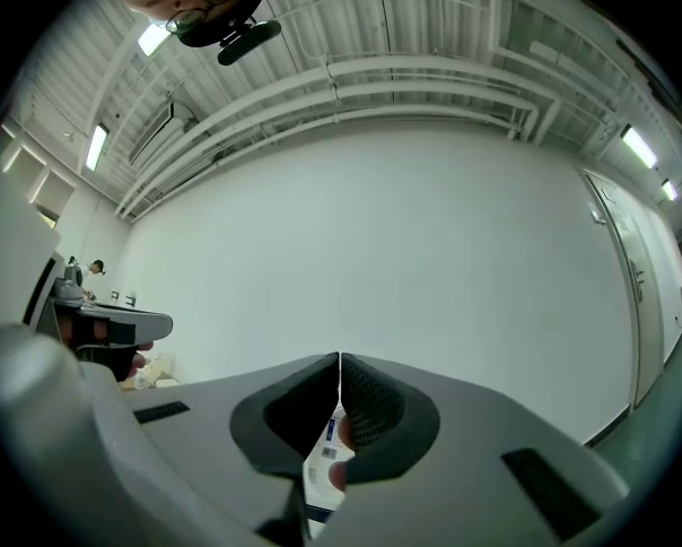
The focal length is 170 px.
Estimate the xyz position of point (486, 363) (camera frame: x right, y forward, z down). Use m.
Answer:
(0.543, 0.479, 0.338)

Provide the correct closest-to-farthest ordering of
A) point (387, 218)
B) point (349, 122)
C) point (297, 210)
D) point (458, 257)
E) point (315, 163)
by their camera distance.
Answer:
point (458, 257) → point (387, 218) → point (297, 210) → point (315, 163) → point (349, 122)

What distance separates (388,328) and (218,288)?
3.099 feet

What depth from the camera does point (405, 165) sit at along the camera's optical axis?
0.878m

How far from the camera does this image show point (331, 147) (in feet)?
3.565

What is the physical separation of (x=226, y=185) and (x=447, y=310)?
72.24 inches

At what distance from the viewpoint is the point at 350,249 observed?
0.766 meters

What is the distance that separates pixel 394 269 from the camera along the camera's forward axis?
0.689 m

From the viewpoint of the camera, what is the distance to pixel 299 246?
0.833 m

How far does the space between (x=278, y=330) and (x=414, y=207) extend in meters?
0.866

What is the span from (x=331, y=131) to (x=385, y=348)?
159.4cm

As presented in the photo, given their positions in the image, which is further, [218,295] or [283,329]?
[218,295]

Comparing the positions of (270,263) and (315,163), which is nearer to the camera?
(270,263)

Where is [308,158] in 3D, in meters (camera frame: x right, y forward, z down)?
(-0.235, 1.092, -0.835)

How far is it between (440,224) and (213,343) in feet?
4.294

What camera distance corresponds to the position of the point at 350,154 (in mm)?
1011

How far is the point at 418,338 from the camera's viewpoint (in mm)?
577

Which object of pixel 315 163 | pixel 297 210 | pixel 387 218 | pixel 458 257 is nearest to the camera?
pixel 458 257

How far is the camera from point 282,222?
92.2 cm

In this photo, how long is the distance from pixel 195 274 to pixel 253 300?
60.9 centimetres

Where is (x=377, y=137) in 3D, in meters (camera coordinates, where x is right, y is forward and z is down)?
(0.266, 1.027, -0.988)

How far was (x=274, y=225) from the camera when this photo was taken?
927mm

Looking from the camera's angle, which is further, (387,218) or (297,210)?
(297,210)
